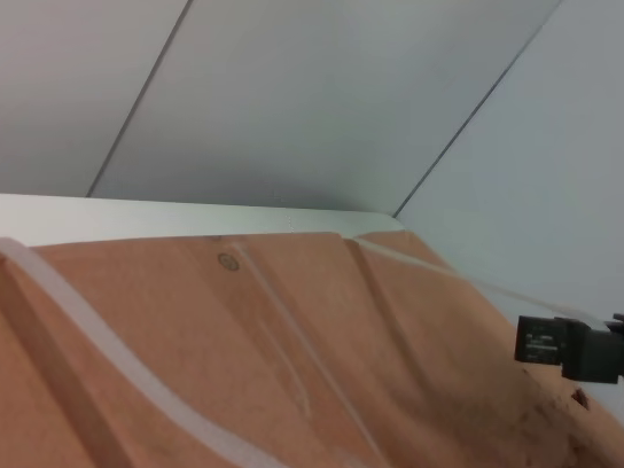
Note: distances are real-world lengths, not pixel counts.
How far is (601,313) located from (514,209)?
0.14 m

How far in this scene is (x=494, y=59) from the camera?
755 mm

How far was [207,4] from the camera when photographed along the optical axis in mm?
591

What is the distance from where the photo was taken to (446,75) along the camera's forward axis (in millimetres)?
745

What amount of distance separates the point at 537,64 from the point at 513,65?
0.086ft

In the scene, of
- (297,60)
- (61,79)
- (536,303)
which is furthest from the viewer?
(536,303)

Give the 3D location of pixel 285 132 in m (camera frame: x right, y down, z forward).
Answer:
(-0.028, -0.104, 0.714)

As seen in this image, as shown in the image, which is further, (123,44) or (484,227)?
(484,227)

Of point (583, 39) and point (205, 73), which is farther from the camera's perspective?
point (583, 39)

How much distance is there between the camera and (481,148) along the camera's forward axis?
0.80m

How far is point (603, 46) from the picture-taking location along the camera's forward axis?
2.336 feet

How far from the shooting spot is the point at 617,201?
712 millimetres

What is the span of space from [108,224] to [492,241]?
0.43 m

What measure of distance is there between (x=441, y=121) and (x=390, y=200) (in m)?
0.12

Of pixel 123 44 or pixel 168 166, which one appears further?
pixel 168 166

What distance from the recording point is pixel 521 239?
2.537 ft

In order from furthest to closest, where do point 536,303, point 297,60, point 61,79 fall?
1. point 536,303
2. point 297,60
3. point 61,79

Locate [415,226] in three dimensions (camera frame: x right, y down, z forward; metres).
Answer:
(0.127, -0.009, 0.855)

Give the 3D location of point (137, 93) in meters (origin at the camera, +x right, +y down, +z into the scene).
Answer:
(-0.154, -0.124, 0.618)

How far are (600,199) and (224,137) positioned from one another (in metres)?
0.39

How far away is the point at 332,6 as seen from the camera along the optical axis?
0.64 metres

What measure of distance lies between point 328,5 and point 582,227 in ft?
1.14

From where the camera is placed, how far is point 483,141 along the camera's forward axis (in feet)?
2.60
